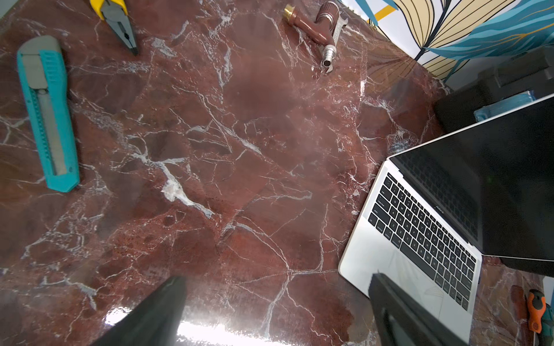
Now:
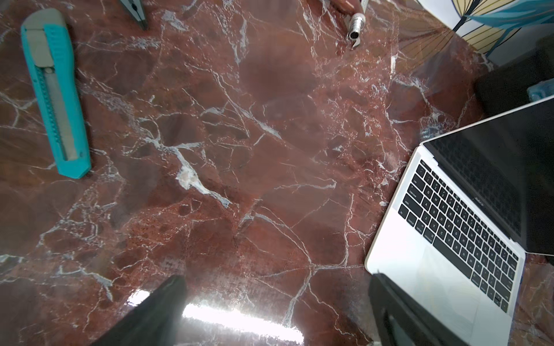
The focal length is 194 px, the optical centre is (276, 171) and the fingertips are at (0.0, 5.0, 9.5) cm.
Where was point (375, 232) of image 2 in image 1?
[348, 239]
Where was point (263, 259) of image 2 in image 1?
[243, 266]
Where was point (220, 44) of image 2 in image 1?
[205, 68]
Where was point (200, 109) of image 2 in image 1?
[186, 127]
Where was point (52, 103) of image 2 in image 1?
[44, 121]
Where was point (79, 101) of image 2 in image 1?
[70, 120]
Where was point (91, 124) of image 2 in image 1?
[81, 141]
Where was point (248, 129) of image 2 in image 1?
[231, 145]
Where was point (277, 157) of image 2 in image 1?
[257, 171]
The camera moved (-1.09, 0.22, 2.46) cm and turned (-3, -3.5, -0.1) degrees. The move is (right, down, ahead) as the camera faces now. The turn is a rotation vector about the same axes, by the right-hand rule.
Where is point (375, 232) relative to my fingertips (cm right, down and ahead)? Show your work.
Match in image 1: (348, 239)
Lens distortion: small
With the camera's turn undone = (348, 239) rotated by (3, 3.5, 0.1) degrees = (360, 229)
Shift in x = 360 - 375 = -15 px
Pixels from centre = 360 - 276 = 84 px
Depth = (focal length * move right - pixels from centre * move ahead) / shift = (194 * (-1.09) - 84 * 2.46) / (-15) = (-211.46 - 206.64) / (-15) = -418.1 / (-15) = 27.9 cm
Right of the camera: about 14.3 cm
Down from the camera: about 8.2 cm
From the fingertips = (right, down, depth) - fingertips = (14.3, 8.2, 27.9) - (0.0, 5.0, 9.5) = (14.3, 3.2, 18.4) cm
Between the fingers? no
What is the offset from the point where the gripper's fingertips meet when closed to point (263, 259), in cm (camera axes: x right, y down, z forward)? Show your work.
Match in image 1: (243, 266)
Lens distortion: small
With the camera's turn undone = (243, 266) rotated by (3, 3.5, 0.1) degrees = (256, 253)
Shift in x = 256 - 263 = -7 px, too small to triangulate
Estimated depth: about 22.8 cm
Right of the camera: about -1.6 cm
Down from the camera: about 9.7 cm
From the fingertips = (right, down, depth) - fingertips = (-1.6, 9.7, 22.8) - (0.0, 5.0, 9.5) = (-1.6, 4.7, 13.3) cm
Between the fingers? no
